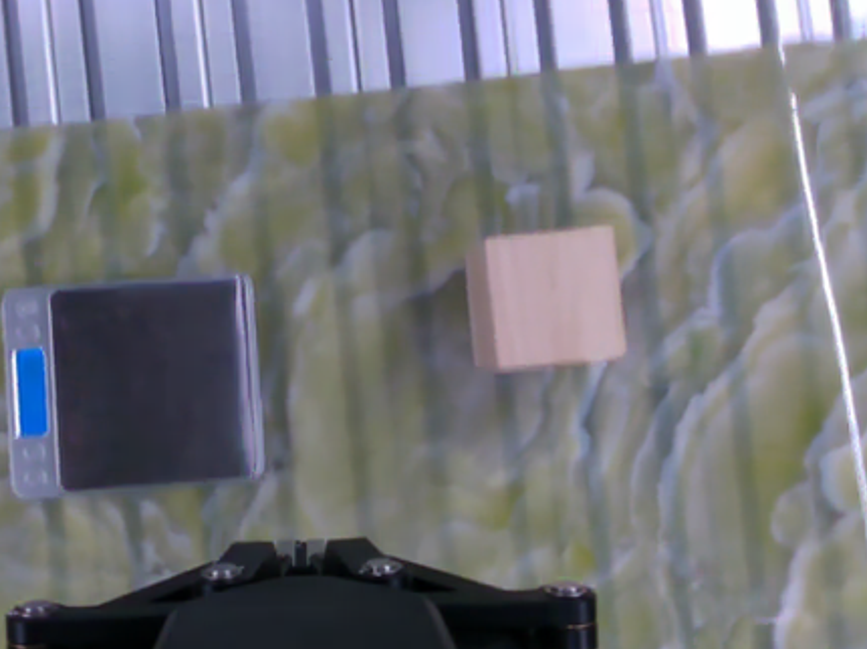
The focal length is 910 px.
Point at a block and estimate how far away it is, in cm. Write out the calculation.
Pixel: (545, 293)
Opposite edges: (538, 234), (551, 366)
Apparent span = √((551 − 538)² + (366 − 234)²) = 133 px
Actual span ≈ 6.1 cm
Distance from the camera = focal length × actual span / apparent span = 910 × 6.1 / 133 = 41.7 cm
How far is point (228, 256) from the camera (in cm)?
46.8
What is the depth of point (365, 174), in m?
0.472
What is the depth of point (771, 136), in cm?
47.9
